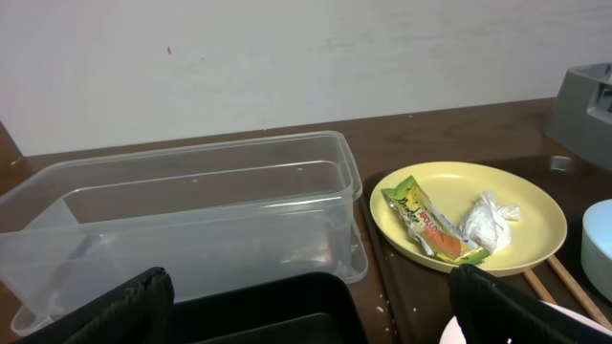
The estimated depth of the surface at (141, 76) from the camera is 53 centimeters.
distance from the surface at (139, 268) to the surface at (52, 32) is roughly 46 centimeters
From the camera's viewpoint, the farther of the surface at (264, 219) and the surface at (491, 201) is the surface at (491, 201).
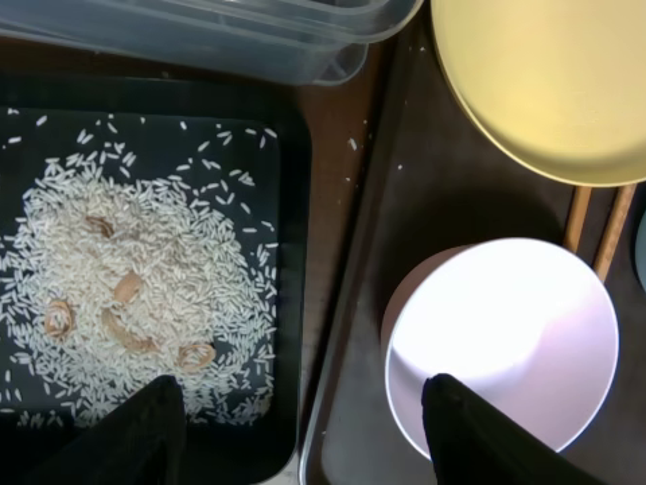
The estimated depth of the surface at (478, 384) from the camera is 26 centimeters.
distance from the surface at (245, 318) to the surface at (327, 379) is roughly 6 centimeters
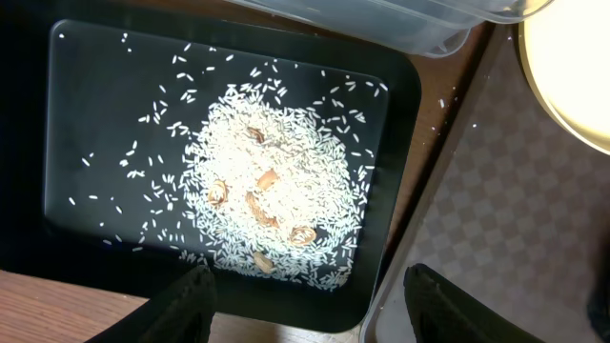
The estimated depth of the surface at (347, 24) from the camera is 19 centimeters.
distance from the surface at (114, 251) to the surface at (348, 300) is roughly 19 centimeters
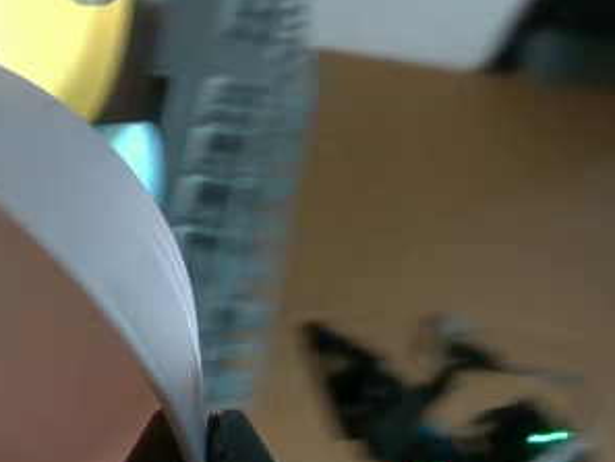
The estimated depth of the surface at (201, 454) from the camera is 8 centimeters.
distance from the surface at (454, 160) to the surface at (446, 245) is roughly 14 centimeters
